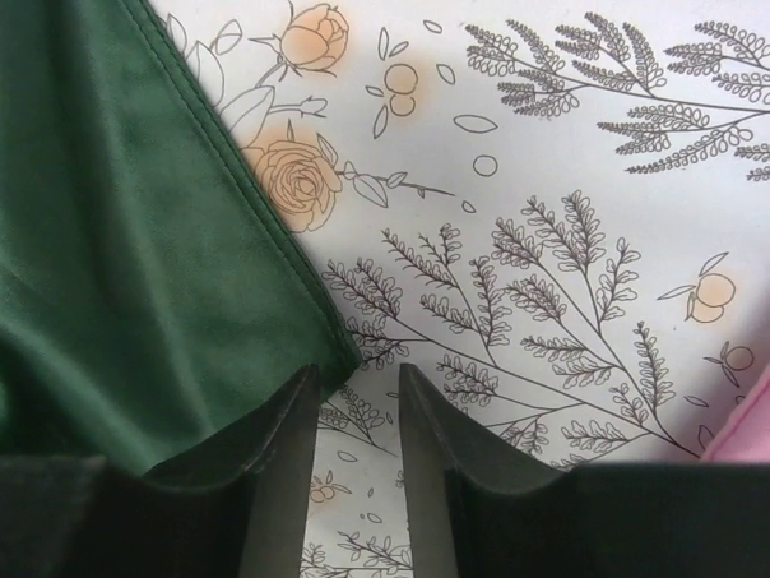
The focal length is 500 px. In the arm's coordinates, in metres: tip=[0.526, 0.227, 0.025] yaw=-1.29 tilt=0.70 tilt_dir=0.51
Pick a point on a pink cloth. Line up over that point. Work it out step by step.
Pink cloth: at (742, 440)
Spot straight below the gripper: (361, 370)
Gap right in the picture ≈ 0.098 m
Gap up in the picture ≈ -0.005 m
Picture right, in the arm's axes = (cos(yaw), sin(yaw)) = (cos(-1.29), sin(-1.29)) = (0.277, -0.961)
Picture up, in the arm's axes = (-sin(yaw), cos(yaw)) = (0.961, 0.277)
Move = gap right * picture right + gap up * picture up = 0.098 * (0.277, -0.961) + (-0.005) * (0.961, 0.277) = (0.022, -0.096) m
Target = tip + move = (0.526, 0.227) + (0.022, -0.096) = (0.548, 0.131) m
Length of the move = sqrt(0.022^2 + (-0.096)^2) = 0.098 m
Lined up to begin with (within 0.02 m)? 0.098 >= 0.02, so no
